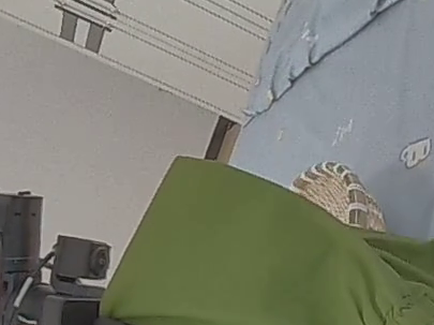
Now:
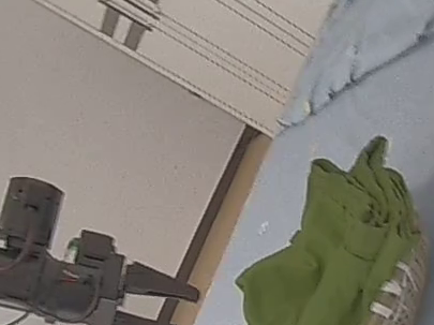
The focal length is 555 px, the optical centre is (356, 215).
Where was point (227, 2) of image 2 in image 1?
out of view
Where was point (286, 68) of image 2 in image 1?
[249, 54]
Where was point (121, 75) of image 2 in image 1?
[86, 78]
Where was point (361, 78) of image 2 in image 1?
[319, 61]
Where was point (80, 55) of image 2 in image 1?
[43, 62]
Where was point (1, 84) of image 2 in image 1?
out of view
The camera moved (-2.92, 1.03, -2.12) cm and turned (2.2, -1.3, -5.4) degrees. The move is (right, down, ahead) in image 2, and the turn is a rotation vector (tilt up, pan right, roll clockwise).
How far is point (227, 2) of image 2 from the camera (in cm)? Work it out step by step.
In image 1: out of view, so can't triangulate
Depth by eye ≈ 185.6 cm
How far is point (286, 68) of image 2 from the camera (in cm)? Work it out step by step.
In image 1: (249, 54)
Lens distortion: small
Without the rotation = (249, 54) rotated by (-2.2, 1.3, 5.4) degrees = (277, 69)
Parallax in x = 277 − 286 = -9 px, too small to triangulate
Depth by eye ≈ 212.7 cm
